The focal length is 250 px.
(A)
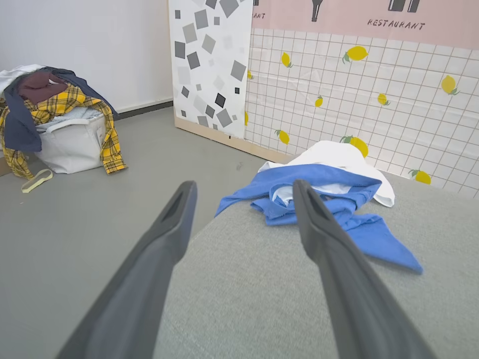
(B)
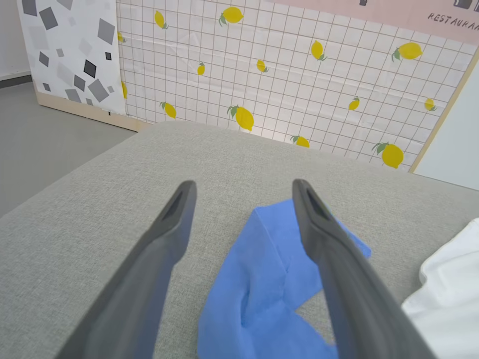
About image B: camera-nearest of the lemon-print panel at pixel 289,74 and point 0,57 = The lemon-print panel at pixel 289,74
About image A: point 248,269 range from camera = 32 cm
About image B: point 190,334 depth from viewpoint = 18 cm
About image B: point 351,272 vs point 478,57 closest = Point 351,272
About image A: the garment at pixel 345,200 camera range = 34 cm
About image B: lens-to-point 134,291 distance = 6 cm
